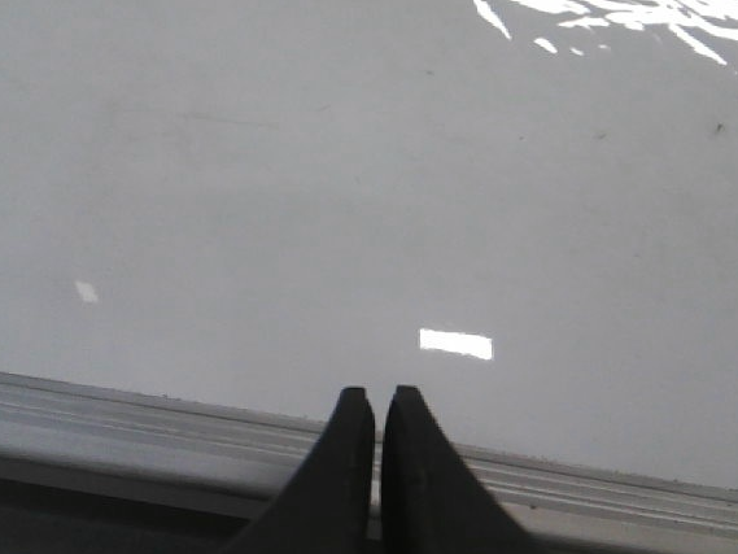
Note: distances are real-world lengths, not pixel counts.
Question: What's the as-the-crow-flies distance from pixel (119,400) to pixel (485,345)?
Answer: roughly 3.8 inches

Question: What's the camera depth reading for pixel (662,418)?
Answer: roughly 6.6 inches

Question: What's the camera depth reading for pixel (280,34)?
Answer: roughly 6.9 inches

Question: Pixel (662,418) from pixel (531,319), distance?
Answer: roughly 1.7 inches

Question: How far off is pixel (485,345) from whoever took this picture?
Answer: roughly 6.7 inches

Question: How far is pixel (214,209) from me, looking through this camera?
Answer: roughly 6.9 inches

